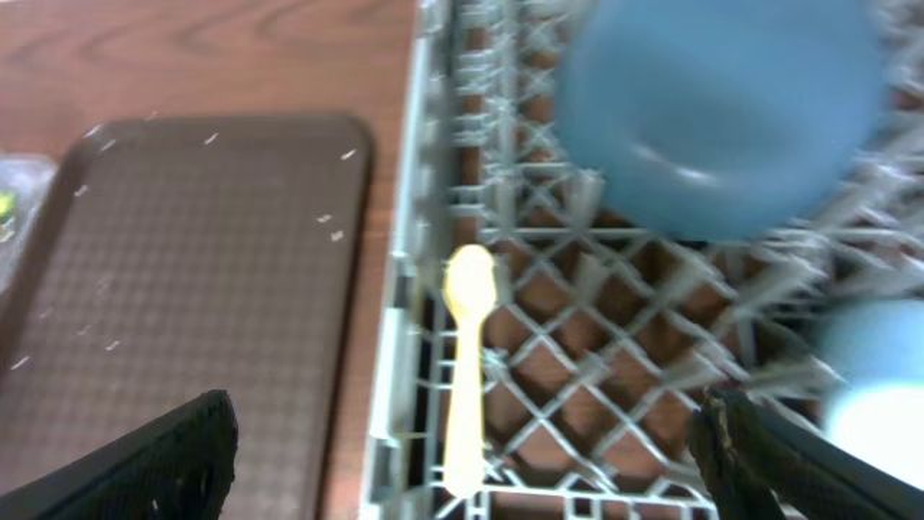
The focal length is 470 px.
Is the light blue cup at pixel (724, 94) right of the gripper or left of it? Right.
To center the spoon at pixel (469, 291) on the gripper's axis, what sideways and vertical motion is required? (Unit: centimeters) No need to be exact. Right: 1 cm, down: 8 cm.
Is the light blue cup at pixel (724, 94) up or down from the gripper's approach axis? Up.
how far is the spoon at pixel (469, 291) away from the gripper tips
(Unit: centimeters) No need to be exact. About 22 cm.
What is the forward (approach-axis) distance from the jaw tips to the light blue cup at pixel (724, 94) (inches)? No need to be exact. About 8 in.
